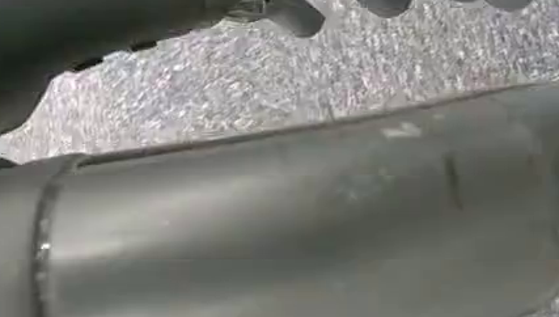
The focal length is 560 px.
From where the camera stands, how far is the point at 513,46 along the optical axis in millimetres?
583

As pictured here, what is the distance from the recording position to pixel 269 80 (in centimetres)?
81.1

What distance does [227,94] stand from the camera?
85.9 cm

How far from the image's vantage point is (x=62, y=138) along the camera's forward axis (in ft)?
3.726

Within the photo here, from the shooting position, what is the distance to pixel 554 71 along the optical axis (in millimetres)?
552

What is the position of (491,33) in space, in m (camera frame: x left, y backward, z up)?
(-0.240, -0.602, 0.142)

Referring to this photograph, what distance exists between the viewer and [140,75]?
99.8cm

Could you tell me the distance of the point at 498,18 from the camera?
59.6 cm

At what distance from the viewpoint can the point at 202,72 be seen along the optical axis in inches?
35.44

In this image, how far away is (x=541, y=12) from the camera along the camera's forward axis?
1.852 ft
